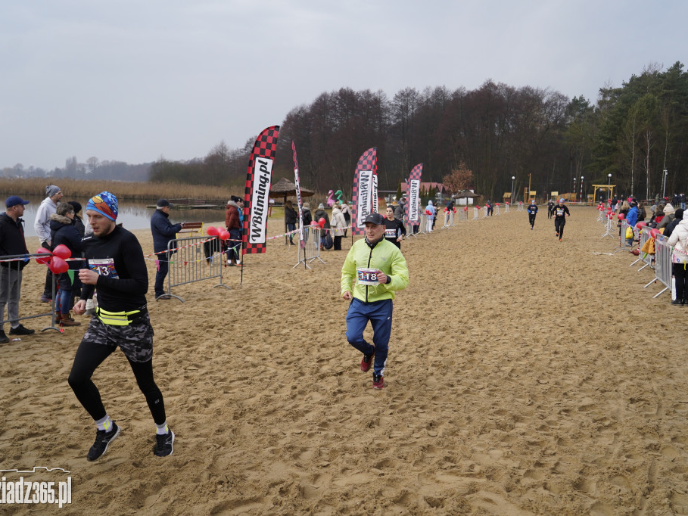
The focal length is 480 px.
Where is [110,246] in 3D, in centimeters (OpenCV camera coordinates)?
(-167, -8, 342)

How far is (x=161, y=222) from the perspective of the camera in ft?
29.5

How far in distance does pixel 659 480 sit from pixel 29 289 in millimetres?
10707

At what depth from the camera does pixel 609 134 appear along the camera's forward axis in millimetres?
69586

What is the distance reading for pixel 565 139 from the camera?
80004 millimetres

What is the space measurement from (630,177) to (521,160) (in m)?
14.5

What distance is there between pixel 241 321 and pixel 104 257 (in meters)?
4.53

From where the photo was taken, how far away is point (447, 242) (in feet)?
66.9

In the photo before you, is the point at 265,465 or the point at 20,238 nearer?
the point at 265,465

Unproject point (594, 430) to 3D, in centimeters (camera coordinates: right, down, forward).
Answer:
(221, 152, 429)

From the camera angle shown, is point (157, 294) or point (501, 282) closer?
point (157, 294)

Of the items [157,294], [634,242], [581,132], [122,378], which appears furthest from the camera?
[581,132]

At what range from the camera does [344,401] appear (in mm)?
4860

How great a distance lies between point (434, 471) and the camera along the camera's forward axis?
3629 mm

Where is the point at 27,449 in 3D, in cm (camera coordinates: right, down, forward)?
(-252, 152, 381)

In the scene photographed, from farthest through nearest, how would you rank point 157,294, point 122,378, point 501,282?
point 501,282, point 157,294, point 122,378

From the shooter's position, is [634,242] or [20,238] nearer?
[20,238]

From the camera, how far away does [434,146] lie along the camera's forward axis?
78.7 m

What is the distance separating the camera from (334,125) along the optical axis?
227 ft

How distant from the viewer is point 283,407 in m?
4.70

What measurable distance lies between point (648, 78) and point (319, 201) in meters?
52.1

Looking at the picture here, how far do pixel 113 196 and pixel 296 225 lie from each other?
14.6m

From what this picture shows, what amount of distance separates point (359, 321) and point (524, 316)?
174 inches
